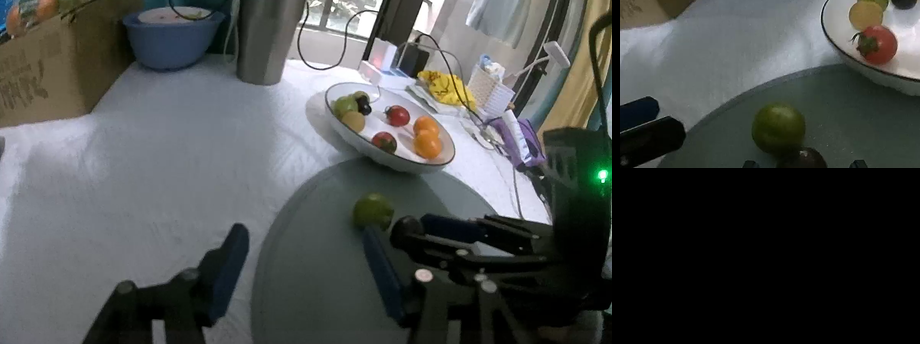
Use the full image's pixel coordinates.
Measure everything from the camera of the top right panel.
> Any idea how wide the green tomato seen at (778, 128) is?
I'd say 3.1 cm.
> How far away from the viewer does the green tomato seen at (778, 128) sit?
It's roughly 13.8 cm from the lens.
